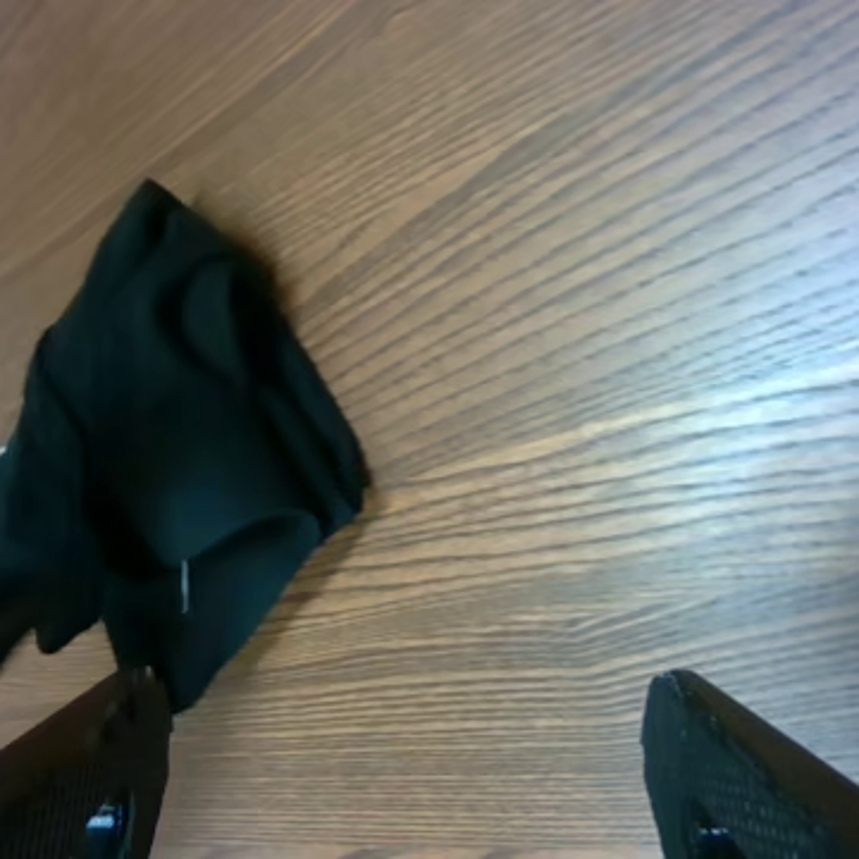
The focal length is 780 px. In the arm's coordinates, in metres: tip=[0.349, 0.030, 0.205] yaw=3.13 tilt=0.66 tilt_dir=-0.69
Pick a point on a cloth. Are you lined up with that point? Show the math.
Cloth: at (175, 478)
Where the gripper would land if lowered straight down: (717, 509)
Gap right in the image ~ -0.247 m
Gap up in the image ~ 0.000 m
Image right, in the arm's axes = (cos(yaw), sin(yaw)) = (cos(3.13), sin(3.13)) = (-1.000, 0.012)
Image up, in the arm's axes = (-sin(yaw), cos(yaw)) = (-0.012, -1.000)
Move = gap right * image right + gap up * image up = -0.247 * (-1.000, 0.012) + 0.000 * (-0.012, -1.000) = (0.247, -0.003) m
Target = tip + move = (0.349, 0.030) + (0.247, -0.003) = (0.596, 0.027) m
Length of the move = sqrt(0.247**2 + (-0.003)**2) = 0.247 m
Lined up (within 0.02 m)? 0.247 >= 0.02, so no
